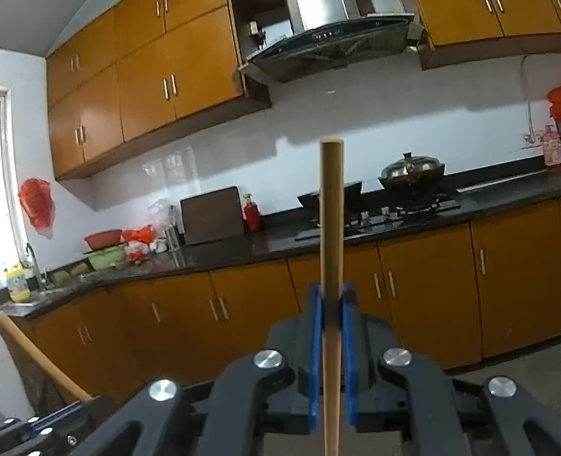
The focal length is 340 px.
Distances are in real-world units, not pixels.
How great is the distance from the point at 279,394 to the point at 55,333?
179.8cm

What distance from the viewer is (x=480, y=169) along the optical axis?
5.210 feet

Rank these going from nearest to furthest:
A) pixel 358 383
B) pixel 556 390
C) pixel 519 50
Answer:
pixel 358 383 → pixel 556 390 → pixel 519 50

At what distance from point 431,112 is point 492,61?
0.50m

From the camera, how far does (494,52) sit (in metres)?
1.34

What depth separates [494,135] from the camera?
152.9 cm

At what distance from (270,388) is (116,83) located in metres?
2.16

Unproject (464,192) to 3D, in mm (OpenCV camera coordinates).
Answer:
(907, -172, 1504)

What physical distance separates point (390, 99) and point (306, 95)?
47.3 centimetres

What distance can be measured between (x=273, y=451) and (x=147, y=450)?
4.759ft

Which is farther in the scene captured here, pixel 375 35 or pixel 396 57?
pixel 396 57

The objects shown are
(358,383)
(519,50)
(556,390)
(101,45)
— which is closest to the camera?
(358,383)

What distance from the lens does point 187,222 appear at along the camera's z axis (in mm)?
2102

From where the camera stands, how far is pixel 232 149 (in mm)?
2007

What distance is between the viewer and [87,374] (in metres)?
1.48

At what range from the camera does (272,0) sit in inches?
64.96

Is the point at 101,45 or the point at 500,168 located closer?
the point at 500,168

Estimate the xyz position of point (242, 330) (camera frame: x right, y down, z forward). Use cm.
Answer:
(-18.6, 47.9, 154.3)

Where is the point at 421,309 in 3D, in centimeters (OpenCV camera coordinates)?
(57.2, 34.2, 128.7)

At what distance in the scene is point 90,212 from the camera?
239.9cm

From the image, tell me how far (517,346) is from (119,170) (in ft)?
8.84

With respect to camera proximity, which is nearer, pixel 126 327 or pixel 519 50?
pixel 519 50

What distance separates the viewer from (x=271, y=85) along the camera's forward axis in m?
1.86
